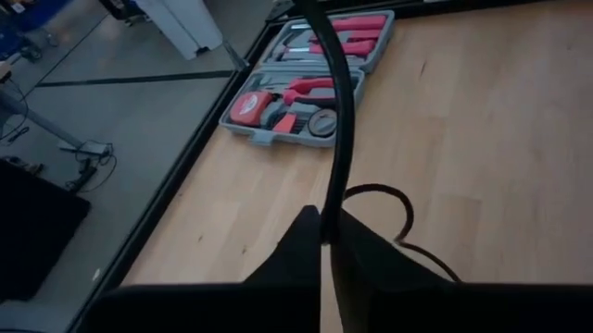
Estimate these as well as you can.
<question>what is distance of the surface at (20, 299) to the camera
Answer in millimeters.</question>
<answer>1599</answer>
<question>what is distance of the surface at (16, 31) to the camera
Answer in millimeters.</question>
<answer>4115</answer>
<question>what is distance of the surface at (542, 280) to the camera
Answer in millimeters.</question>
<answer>227</answer>
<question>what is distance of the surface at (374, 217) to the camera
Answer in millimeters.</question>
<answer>307</answer>
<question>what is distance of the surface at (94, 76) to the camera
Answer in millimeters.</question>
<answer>3233</answer>
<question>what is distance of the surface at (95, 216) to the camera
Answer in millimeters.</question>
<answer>1833</answer>
